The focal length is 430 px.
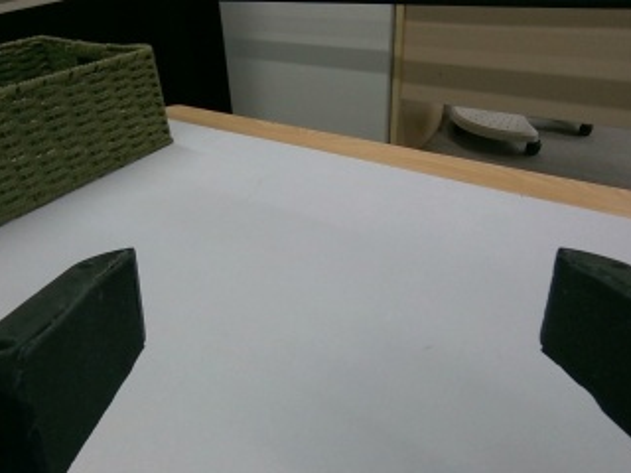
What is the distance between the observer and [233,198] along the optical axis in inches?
17.32

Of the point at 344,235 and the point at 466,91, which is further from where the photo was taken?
the point at 466,91

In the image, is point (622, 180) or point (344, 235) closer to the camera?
point (344, 235)

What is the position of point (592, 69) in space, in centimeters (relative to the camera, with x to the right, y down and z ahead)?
(75.8, -45.7, 118.7)

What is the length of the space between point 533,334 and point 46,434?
0.927 feet

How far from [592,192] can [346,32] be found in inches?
47.56

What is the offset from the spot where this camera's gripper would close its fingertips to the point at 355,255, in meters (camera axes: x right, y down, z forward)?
(0.027, 0.009, 0.241)

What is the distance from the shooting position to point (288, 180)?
466mm

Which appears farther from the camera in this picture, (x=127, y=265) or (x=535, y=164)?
(x=535, y=164)

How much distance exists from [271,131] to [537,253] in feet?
1.338

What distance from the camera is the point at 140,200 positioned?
1.455 ft

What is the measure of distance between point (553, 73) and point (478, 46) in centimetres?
22.9

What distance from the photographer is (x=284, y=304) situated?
31.0 cm

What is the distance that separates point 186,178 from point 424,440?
0.370 m

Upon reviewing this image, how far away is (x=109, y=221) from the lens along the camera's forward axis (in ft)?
1.354

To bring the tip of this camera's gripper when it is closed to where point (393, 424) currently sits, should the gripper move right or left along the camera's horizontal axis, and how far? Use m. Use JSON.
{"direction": "right", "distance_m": 0.036}

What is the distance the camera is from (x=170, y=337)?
0.287 metres

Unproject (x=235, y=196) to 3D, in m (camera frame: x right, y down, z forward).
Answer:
(-0.083, -0.042, 0.442)

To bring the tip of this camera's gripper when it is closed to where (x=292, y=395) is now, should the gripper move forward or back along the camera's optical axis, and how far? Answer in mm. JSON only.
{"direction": "forward", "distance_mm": 136}

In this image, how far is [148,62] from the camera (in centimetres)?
49.9

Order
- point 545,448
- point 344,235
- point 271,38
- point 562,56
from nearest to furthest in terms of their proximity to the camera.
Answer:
1. point 545,448
2. point 344,235
3. point 562,56
4. point 271,38

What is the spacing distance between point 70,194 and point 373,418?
1.334 feet

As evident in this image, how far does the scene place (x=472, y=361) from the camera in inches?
10.32

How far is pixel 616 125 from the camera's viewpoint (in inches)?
48.32

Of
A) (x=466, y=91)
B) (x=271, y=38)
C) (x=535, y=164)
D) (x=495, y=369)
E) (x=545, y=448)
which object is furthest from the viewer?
(x=535, y=164)

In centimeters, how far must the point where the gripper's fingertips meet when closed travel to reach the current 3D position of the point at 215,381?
17.9

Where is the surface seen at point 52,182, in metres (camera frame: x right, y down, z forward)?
(-0.278, -0.057, 0.442)
